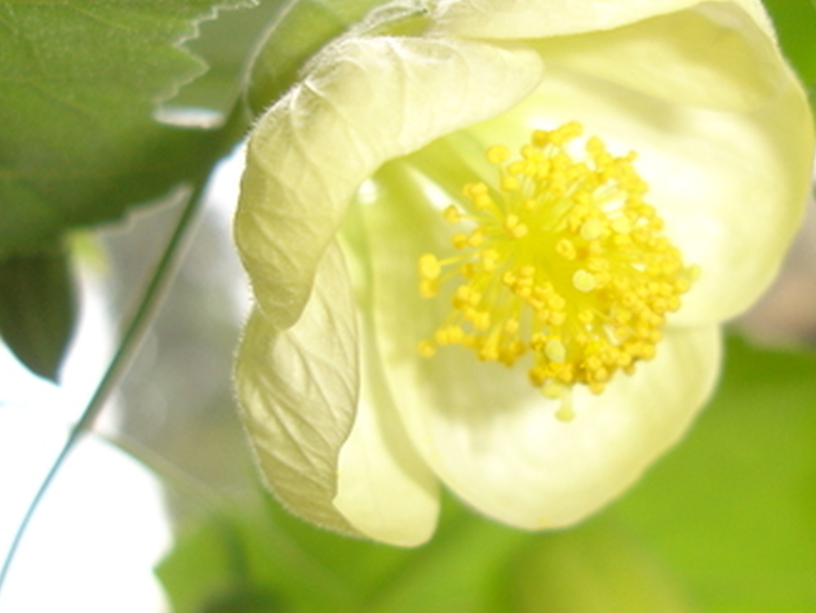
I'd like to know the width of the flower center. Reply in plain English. About 0.020 m.
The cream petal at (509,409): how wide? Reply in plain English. roughly 0.024 m
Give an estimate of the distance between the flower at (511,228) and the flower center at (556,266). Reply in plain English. That's roughly 0.006 m.
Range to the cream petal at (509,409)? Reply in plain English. 0.150 m.
